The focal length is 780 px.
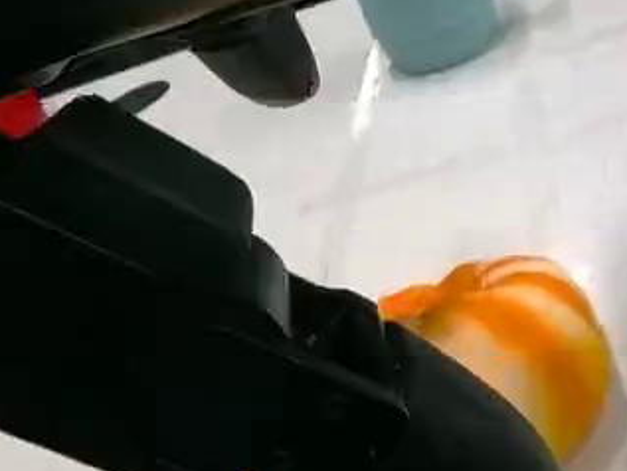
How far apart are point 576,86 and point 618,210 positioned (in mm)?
103

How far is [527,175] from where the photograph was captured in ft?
1.046

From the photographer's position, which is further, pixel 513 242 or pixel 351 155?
pixel 351 155

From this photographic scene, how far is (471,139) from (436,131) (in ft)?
0.084

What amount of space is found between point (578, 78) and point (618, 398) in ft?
0.649

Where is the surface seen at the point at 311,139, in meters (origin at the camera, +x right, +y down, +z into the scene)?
(0.000, -0.053, 0.428)

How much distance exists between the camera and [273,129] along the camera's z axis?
0.461 meters

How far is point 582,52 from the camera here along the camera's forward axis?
382 millimetres

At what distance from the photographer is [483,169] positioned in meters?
0.337

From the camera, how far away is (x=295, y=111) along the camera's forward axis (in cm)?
46.7

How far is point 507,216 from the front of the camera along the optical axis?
11.88 inches

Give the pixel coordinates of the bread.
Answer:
[505,335]

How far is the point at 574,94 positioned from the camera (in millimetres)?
354

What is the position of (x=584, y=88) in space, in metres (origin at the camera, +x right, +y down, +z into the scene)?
(0.128, -0.070, 0.355)

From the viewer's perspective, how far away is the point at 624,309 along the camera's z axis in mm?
239

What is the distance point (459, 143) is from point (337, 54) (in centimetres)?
18.1
